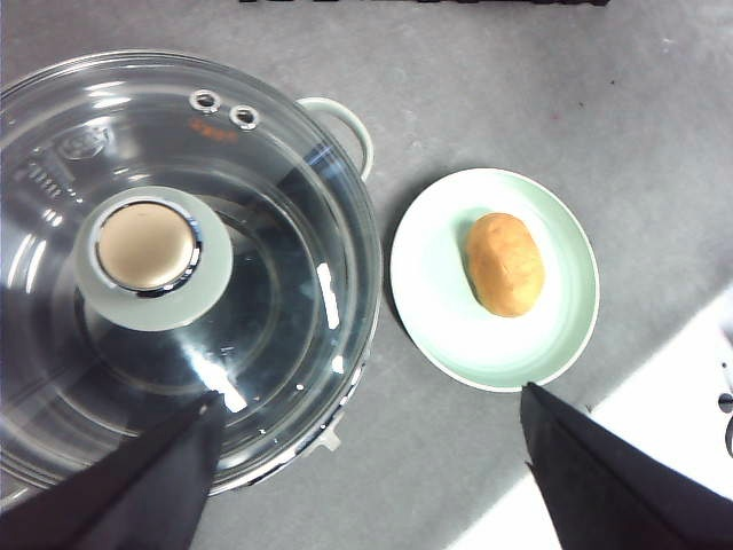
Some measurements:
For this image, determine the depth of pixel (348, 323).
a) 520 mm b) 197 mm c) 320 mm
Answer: c) 320 mm
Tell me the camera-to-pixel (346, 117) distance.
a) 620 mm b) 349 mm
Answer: b) 349 mm
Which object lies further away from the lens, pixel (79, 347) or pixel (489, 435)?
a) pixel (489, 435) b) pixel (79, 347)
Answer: a) pixel (489, 435)
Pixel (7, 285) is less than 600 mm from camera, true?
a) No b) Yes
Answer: b) Yes
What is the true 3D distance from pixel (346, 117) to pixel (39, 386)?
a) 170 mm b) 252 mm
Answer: b) 252 mm
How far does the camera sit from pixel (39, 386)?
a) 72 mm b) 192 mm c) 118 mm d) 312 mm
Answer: d) 312 mm
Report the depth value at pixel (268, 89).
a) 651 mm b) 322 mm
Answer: b) 322 mm
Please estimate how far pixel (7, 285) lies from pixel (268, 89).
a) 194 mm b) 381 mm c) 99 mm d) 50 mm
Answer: a) 194 mm
